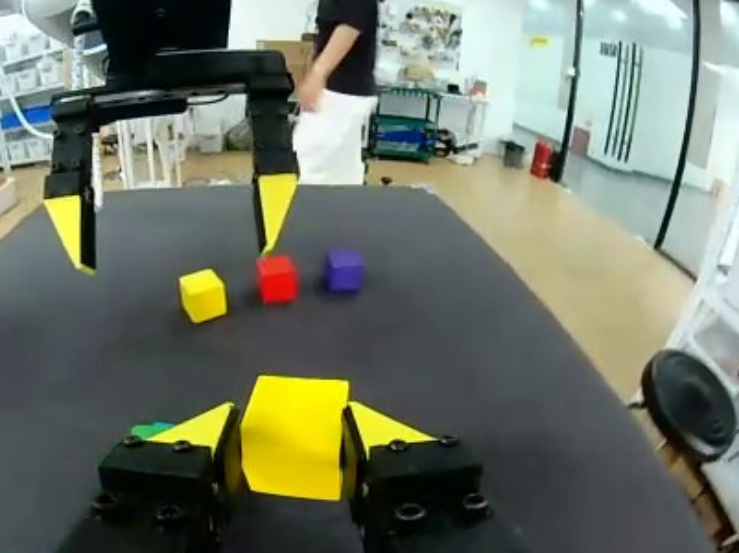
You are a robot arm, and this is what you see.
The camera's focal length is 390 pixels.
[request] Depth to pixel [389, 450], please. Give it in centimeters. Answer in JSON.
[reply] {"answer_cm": 7.8}
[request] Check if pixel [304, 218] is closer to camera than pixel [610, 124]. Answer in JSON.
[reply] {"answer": true}
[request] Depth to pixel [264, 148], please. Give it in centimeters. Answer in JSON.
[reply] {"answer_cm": 17.9}
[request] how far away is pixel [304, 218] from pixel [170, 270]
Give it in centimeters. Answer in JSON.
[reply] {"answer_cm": 20.0}
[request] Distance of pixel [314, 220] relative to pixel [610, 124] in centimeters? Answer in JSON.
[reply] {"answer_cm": 403.9}
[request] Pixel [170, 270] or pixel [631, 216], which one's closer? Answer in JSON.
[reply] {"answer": "pixel [170, 270]"}
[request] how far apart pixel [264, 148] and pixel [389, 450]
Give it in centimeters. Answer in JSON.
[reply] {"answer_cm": 15.3}
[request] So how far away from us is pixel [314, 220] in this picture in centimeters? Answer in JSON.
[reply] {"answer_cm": 50.7}
